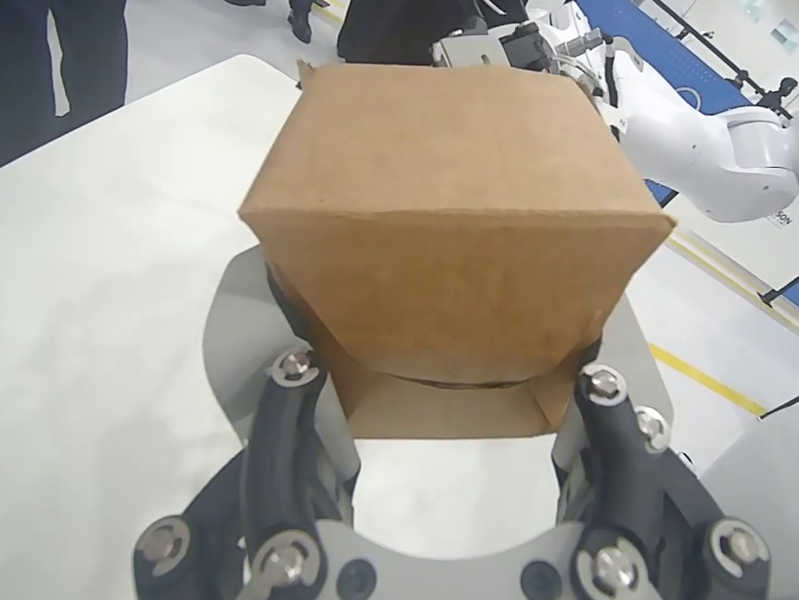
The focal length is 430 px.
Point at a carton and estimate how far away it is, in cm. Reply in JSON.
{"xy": [453, 218], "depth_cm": 6.9}
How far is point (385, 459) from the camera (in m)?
0.353
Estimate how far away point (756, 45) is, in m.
4.254
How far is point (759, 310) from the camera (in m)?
3.268
